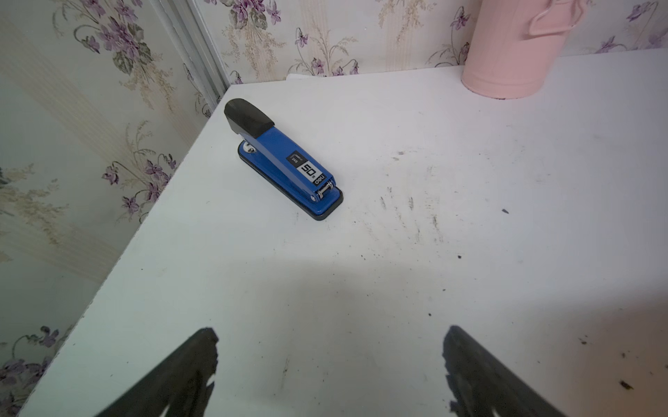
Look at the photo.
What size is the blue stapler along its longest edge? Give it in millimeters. 152 mm.
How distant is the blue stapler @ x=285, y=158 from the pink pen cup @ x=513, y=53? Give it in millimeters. 259 mm.
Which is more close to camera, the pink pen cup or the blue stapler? The blue stapler.
